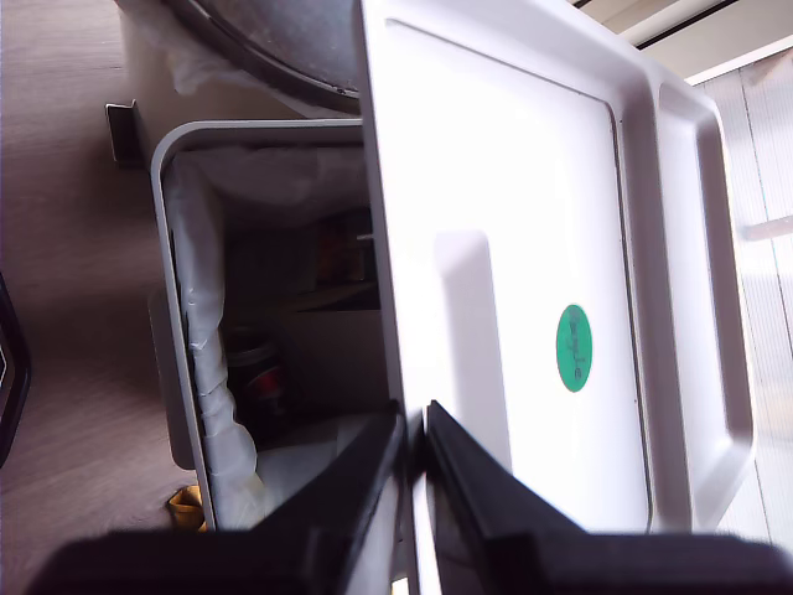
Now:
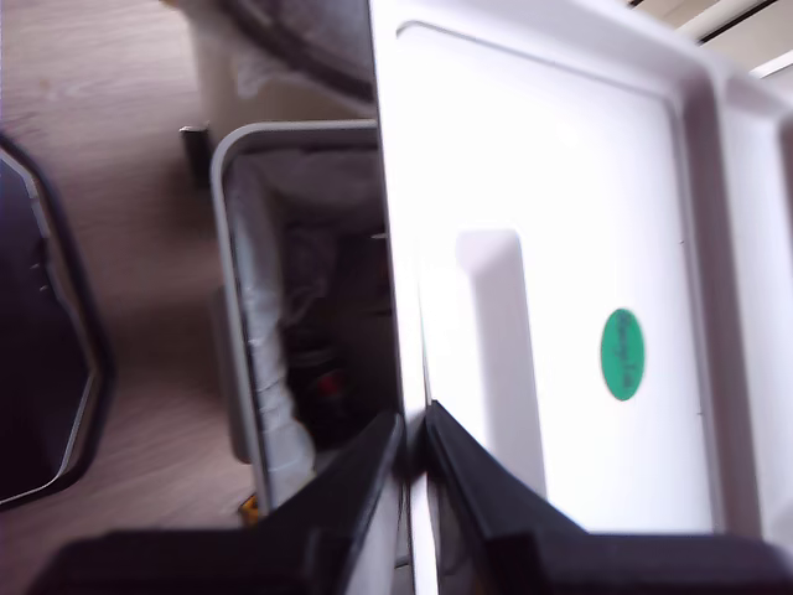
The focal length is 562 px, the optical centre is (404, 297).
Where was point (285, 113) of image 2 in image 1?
[226, 109]
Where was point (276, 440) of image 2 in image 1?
[220, 444]
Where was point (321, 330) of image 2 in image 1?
[258, 326]
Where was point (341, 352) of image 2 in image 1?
[278, 348]
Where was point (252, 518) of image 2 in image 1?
[180, 514]
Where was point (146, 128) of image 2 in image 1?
[66, 106]
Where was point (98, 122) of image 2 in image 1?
[12, 97]
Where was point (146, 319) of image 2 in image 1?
[64, 309]
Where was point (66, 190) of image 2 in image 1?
out of view
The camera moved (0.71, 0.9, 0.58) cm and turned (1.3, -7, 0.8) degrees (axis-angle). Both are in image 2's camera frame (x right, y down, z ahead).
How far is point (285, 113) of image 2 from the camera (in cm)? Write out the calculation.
Match in image 1: (226, 109)
Lens distortion: small
Corrected for the turn = (226, 109) rotated by (-1.3, 7, -0.8) degrees = (298, 130)
Parallax in y = 130 - 113 = 17 px
Pixels from centre = 130 - 297 = -167 px
Depth = (focal length × move down - pixels from centre × move ahead) / parallax = (562 × 0.9 - (-167) × 0.58) / 17 = (505.8 - (-96.86)) / 17 = 602.66 / 17 = 35.5 cm
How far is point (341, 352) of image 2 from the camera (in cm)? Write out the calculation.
Match in image 1: (278, 348)
Lens distortion: small
Corrected for the turn = (278, 348) rotated by (-1.3, 7, -0.8) degrees = (349, 361)
Parallax in y = 361 - 352 = 9 px, too small to triangulate
Estimated depth ≈ 51.8 cm
